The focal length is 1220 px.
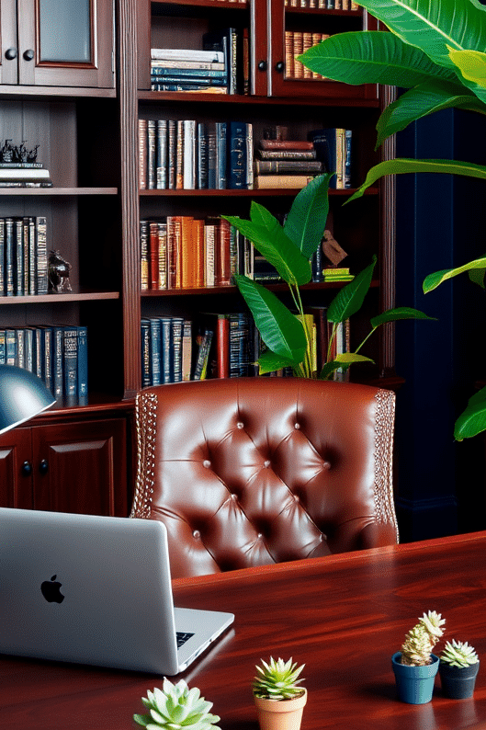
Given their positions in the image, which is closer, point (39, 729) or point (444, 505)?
point (39, 729)

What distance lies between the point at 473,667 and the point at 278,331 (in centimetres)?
220

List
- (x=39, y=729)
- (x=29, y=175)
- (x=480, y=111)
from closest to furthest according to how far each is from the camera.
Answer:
(x=39, y=729), (x=480, y=111), (x=29, y=175)

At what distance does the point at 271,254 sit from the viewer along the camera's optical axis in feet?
12.1

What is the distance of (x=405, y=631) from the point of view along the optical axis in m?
1.79

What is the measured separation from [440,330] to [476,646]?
2847 mm

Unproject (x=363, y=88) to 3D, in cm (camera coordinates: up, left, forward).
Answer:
(93, -41, 407)

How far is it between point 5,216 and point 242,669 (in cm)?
254

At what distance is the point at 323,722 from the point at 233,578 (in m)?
0.58

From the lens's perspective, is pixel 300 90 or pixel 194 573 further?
pixel 300 90

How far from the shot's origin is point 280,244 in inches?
145

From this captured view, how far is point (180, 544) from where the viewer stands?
2.35 m

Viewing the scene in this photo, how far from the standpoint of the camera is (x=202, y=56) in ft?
12.6

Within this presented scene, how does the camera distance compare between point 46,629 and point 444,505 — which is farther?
point 444,505

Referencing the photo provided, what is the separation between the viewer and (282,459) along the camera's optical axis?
243 centimetres

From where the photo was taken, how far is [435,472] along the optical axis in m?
4.55

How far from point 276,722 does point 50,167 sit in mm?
2787

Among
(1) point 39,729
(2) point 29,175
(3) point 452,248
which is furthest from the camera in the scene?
(3) point 452,248

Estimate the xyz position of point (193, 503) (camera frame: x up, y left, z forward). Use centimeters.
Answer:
(-26, 9, 237)

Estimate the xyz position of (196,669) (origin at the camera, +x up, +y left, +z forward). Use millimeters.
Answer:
(-401, 62, 1653)

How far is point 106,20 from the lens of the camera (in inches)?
143

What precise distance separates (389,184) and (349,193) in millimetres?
140

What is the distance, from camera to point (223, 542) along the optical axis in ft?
7.87
